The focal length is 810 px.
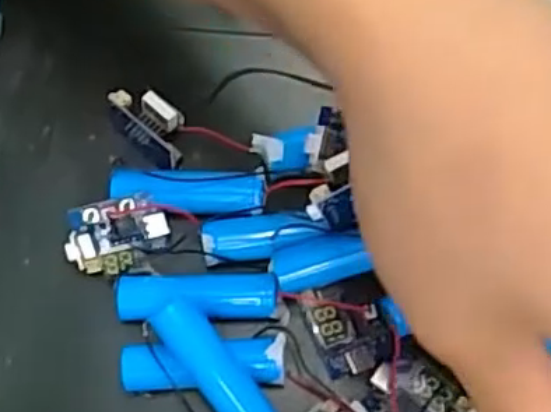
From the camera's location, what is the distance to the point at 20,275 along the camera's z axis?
10.44 inches

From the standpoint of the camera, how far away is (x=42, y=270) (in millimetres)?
266

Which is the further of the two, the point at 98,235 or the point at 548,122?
the point at 98,235

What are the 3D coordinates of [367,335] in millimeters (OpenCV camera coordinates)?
(29, 41, 254)

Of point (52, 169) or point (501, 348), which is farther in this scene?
point (52, 169)

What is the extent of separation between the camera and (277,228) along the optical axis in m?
0.258

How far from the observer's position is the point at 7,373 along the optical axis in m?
0.257

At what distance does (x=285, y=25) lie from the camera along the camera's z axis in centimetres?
17.2

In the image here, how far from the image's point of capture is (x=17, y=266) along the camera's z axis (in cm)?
26.6

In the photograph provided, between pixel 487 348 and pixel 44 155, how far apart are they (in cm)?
17.4

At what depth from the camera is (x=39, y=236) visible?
0.882 ft

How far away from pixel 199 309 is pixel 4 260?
0.070m

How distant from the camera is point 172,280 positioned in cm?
25.3

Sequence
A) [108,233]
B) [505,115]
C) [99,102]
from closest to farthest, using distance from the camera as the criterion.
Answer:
[505,115] → [108,233] → [99,102]

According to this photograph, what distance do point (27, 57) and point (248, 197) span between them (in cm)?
10.1

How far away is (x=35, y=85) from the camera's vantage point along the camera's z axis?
0.959ft

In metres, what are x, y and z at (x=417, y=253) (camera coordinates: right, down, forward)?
(0.028, 0.010, 0.164)

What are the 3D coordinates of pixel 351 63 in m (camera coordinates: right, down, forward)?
(0.015, -0.028, 0.163)

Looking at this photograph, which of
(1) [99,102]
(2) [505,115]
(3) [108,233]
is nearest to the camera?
(2) [505,115]

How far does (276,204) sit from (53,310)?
8.1 cm

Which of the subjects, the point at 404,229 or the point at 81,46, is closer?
the point at 404,229

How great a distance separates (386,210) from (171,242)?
0.374ft
